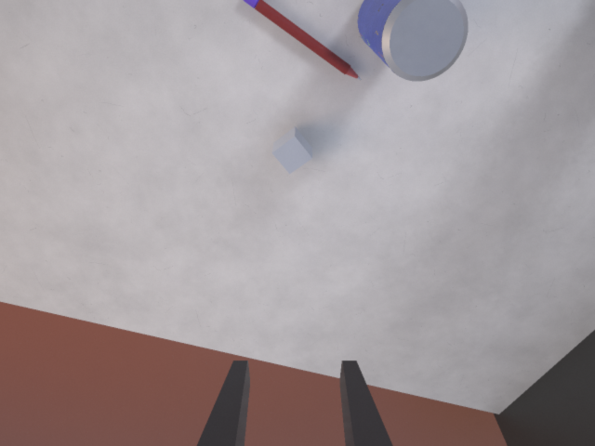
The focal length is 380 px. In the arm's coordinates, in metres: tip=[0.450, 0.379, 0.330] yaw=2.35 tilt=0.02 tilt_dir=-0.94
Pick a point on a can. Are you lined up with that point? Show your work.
Can: pixel (415, 34)
Going straight down, the gripper lands at: (300, 102)
Offset right in the image ≈ 0.071 m
Offset up in the image ≈ 0.079 m
Image right, in the arm's axes = (cos(yaw), sin(yaw)) = (cos(2.35), sin(2.35)) = (-0.703, 0.711)
Image up, in the arm's axes = (-sin(yaw), cos(yaw)) = (-0.711, -0.703)
Move = offset right · image right + offset up · image up = 0.071 · (-0.703, 0.711) + 0.079 · (-0.711, -0.703) = (-0.106, -0.005) m
New position = tip + move = (0.450, 0.379) + (-0.106, -0.005) = (0.344, 0.374) m
Length of the move = √((-0.106)² + (-0.005)²) = 0.106 m
Lined up (within 0.02 m)? 0.106 ≥ 0.02, so no
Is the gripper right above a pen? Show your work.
Pen: pixel (302, 36)
Going straight down, the gripper lands at: (300, 102)
Offset right in the image ≈ 0.002 m
Offset up in the image ≈ 0.062 m
Image right, in the arm's axes = (cos(yaw), sin(yaw)) = (cos(2.35), sin(2.35)) = (-0.703, 0.711)
Image up, in the arm's axes = (-sin(yaw), cos(yaw)) = (-0.711, -0.703)
Move = offset right · image right + offset up · image up = 0.002 · (-0.703, 0.711) + 0.062 · (-0.711, -0.703) = (-0.045, -0.042) m
New position = tip + move = (0.450, 0.379) + (-0.045, -0.042) = (0.405, 0.337) m
Length of the move = √((-0.045)² + (-0.042)²) = 0.062 m
Lined up (within 0.02 m)? 0.062 ≥ 0.02, so no
